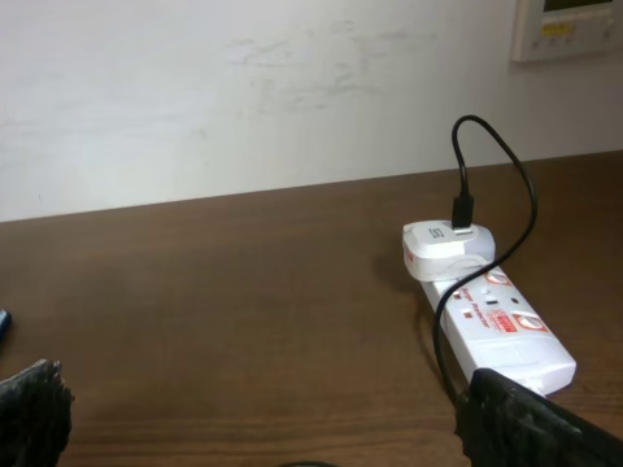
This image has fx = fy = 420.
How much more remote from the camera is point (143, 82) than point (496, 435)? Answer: about 44.5 cm
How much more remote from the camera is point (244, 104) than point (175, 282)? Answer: about 12.8 cm
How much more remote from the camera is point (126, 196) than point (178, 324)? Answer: about 23.3 cm
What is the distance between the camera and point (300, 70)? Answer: about 54.7 cm
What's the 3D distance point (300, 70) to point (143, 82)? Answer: about 20.7 cm
